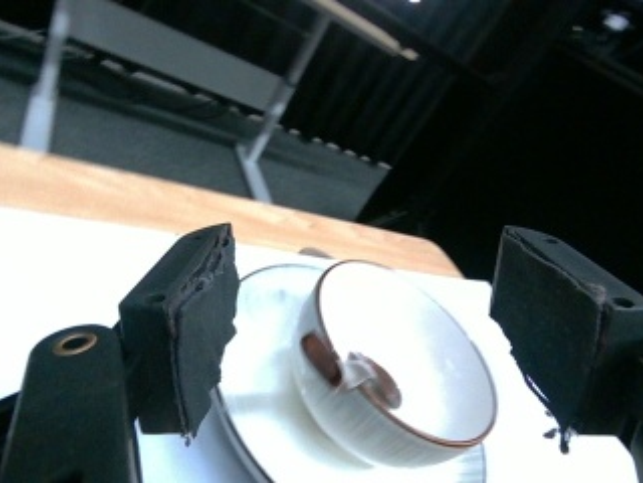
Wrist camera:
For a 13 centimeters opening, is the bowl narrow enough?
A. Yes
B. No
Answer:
A.
